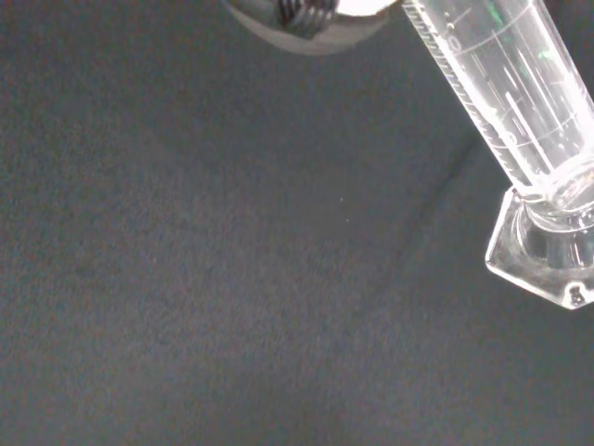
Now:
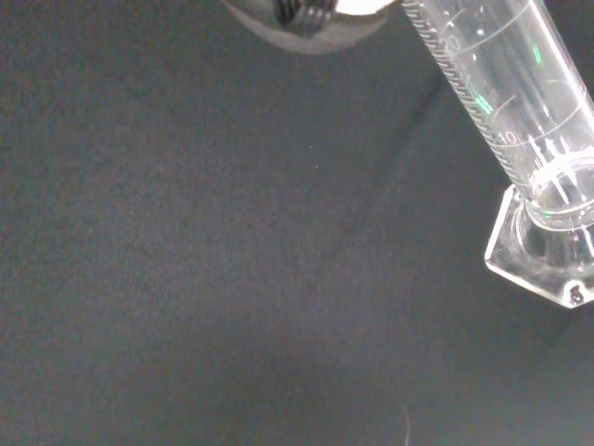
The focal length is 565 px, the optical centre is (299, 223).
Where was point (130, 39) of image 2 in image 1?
[163, 86]
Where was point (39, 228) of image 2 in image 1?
[60, 272]
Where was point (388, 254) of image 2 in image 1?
[422, 316]
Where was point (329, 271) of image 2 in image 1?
[358, 332]
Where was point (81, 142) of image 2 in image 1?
[108, 186]
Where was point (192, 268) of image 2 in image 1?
[214, 321]
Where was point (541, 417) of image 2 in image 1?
out of view
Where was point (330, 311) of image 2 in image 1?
[360, 377]
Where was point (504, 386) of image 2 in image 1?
out of view
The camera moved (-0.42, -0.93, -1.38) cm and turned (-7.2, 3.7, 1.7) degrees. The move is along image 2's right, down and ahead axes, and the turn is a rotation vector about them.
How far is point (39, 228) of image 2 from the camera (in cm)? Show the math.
Match in image 1: (60, 272)
Lens distortion: small
With the camera's turn undone = (60, 272) rotated by (7.2, -3.7, -1.7) degrees = (17, 209)
Shift in x = 17 - 39 = -22 px
Pixels from centre = 17 - 299 = -282 px
Depth = (focal length * move right - pixels from centre * move ahead) / shift = (565 * (-0.42) - (-282) * (-1.38)) / (-22) = (-237.3 - 389.16) / (-22) = -626.46 / (-22) = 28.5 cm
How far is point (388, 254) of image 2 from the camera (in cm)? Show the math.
Match in image 1: (422, 316)
Lens distortion: small
With the camera's turn undone = (422, 316) rotated by (7.2, -3.7, -1.7) degrees = (385, 240)
Shift in y = 240 - 254 = -14 px
Pixels from centre = 240 - 223 = 17 px
Depth = (focal length * move down - pixels from centre * move ahead) / shift = (565 * (-0.93) - 17 * (-1.38)) / (-14) = (-525.45 - (-23.46)) / (-14) = -501.99 / (-14) = 35.9 cm
